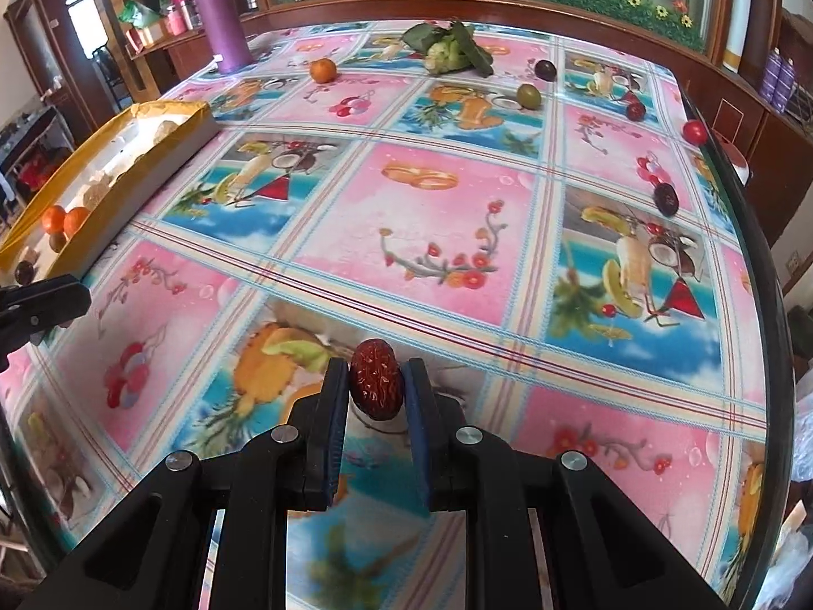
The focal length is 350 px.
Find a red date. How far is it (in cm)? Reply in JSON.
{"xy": [375, 379], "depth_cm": 11.1}
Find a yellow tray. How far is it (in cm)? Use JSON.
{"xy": [124, 149], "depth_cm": 35.8}
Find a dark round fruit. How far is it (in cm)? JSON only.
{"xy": [545, 69], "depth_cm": 31.1}
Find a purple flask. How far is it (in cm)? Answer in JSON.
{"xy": [234, 51], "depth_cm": 45.6}
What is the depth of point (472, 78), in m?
0.331
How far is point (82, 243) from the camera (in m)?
0.213
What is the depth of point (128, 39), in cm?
130.5
